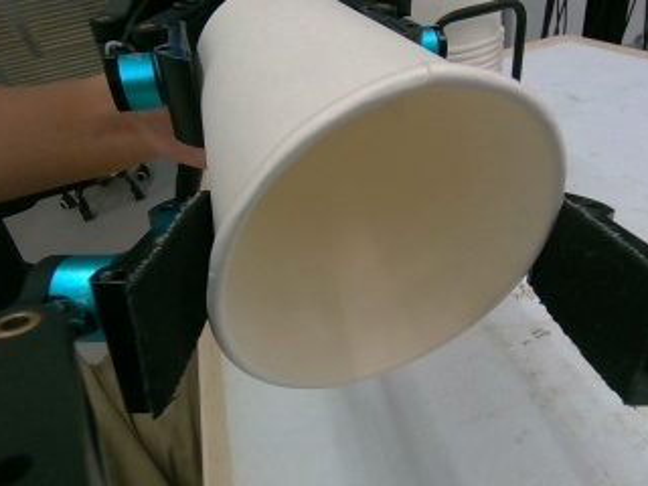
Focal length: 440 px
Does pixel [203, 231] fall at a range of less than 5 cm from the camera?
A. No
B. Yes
A

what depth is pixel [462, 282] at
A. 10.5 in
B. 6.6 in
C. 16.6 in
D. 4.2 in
D

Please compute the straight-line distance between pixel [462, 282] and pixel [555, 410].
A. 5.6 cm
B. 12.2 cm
B

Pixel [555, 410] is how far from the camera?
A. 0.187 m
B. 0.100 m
A

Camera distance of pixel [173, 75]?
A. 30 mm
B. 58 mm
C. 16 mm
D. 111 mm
D

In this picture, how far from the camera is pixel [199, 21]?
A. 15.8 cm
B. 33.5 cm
A

